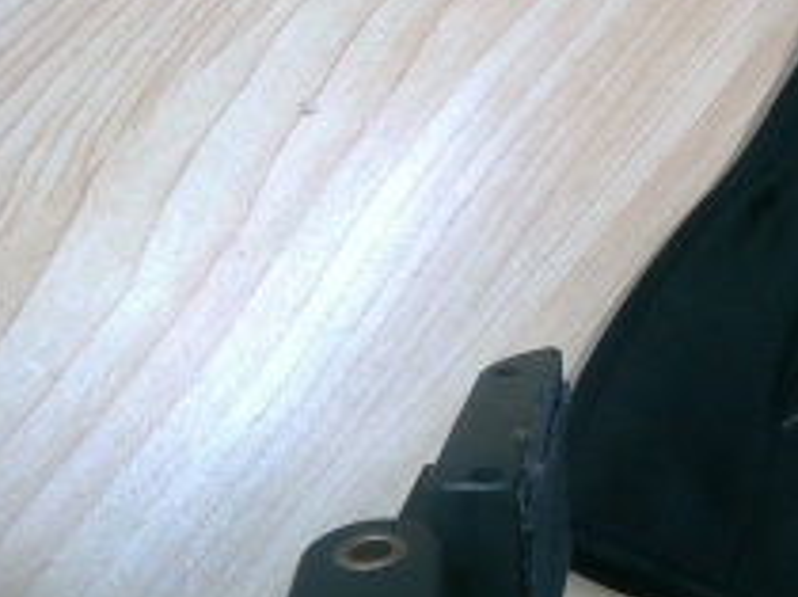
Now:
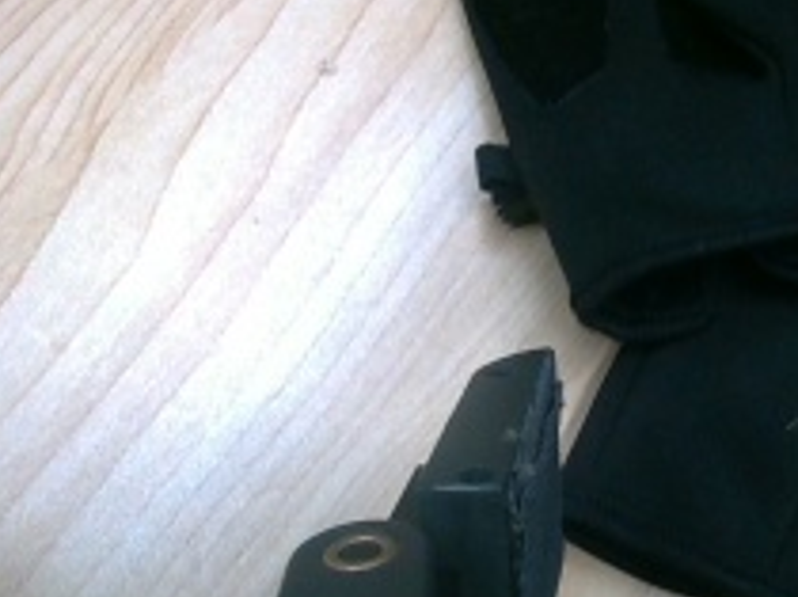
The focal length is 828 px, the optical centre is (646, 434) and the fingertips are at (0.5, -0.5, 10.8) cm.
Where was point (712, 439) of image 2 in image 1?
[671, 450]
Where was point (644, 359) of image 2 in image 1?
[608, 374]
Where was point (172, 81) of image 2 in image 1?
[161, 125]
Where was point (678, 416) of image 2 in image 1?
[639, 429]
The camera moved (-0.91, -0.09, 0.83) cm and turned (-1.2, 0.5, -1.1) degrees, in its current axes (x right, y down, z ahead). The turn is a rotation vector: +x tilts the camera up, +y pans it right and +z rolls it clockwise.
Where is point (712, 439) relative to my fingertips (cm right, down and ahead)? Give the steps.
Match in image 1: (671, 450)
Lens distortion: small
Without the rotation = (671, 450) rotated by (1.2, -0.5, 1.1) degrees = (664, 433)
Shift in x = 664 - 712 = -48 px
Pixels from centre = 664 - 646 = 18 px
Depth = (focal length × move right - pixels from centre × move ahead) / shift = (828 × (-0.91) - 18 × 0.83) / (-48) = (-753.48 - 14.94) / (-48) = -768.42 / (-48) = 16.0 cm
Right of the camera = (x - centre x) × depth / focal length = (712 - 646) × 16.0 / 828 = 1.3 cm
Down from the camera = (y - centre y) × depth / focal length = (439 - 434) × 16.0 / 828 = 0.1 cm
Offset = (right, down, depth) - fingertips = (1.3, 0.1, 16.0) - (0.5, -0.5, 10.8) = (0.8, 0.6, 5.2) cm
Between the fingers? no
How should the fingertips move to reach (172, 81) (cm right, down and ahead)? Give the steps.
Match in image 1: (161, 125)
Lens distortion: small
Without the rotation = (161, 125) rotated by (1.2, -0.5, 1.1) degrees = (153, 94)
Shift in x = 153 - 172 = -19 px
Pixels from centre = 153 - 646 = -493 px
Depth = (focal length × move right - pixels from centre × move ahead) / shift = (828 × (-0.91) - (-493) × 0.83) / (-19) = (-753.48 - (-409.19)) / (-19) = -344.29 / (-19) = 18.1 cm
Right of the camera ≈ -10.5 cm
Down from the camera ≈ -7.8 cm
Offset = (right, down, depth) - fingertips = (-10.5, -7.8, 18.1) - (0.5, -0.5, 10.8) = (-11.0, -7.3, 7.3) cm
Between the fingers? no
